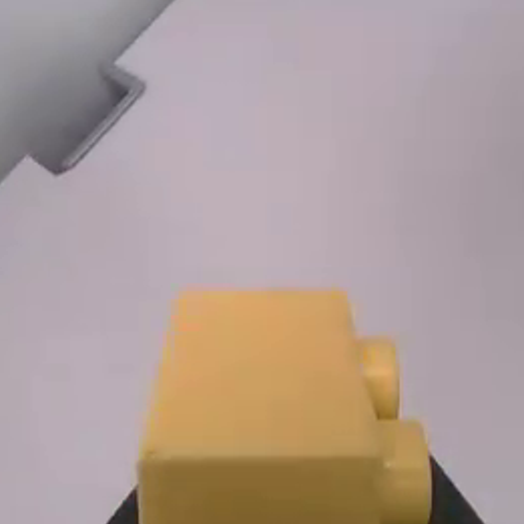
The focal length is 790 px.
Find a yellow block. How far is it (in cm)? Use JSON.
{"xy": [274, 474], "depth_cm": 5.6}
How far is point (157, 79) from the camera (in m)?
0.408
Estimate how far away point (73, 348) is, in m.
0.341
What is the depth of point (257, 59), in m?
0.392
